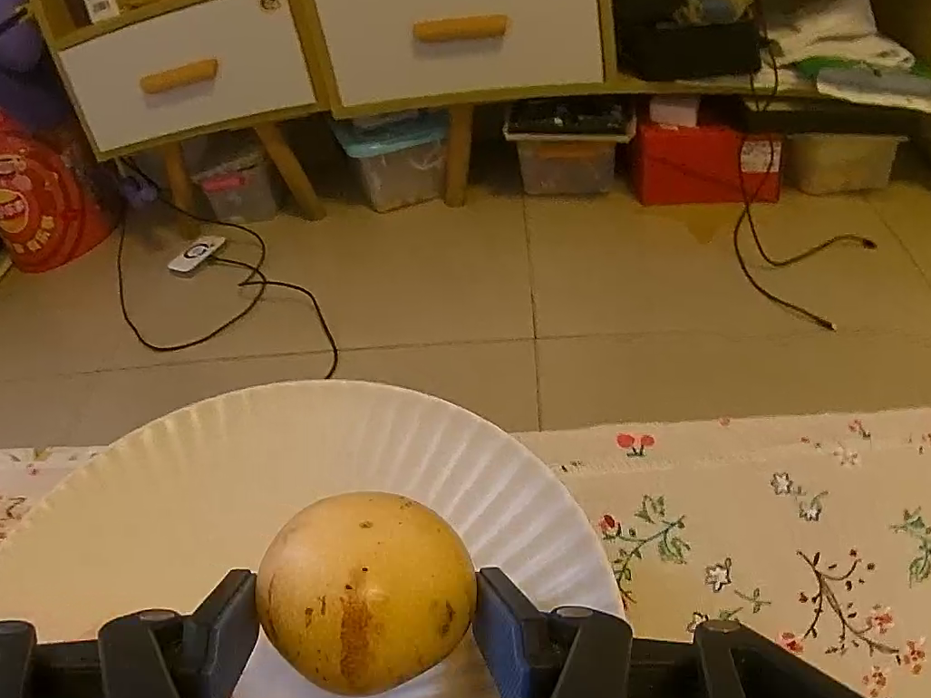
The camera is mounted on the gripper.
I want the one farther from the camera, the flowered cloth or the yellow fruit.

the flowered cloth

How far from the ribbed plate @ [208, 466] is the yellow fruit @ [366, 593]? Answer in cm.

12.6 cm

How much jaw opening does the yellow fruit require? Answer in cm.

4.0 cm

In this picture, how far from the camera is the ribbed plate? Answer in cm.

22.9 cm

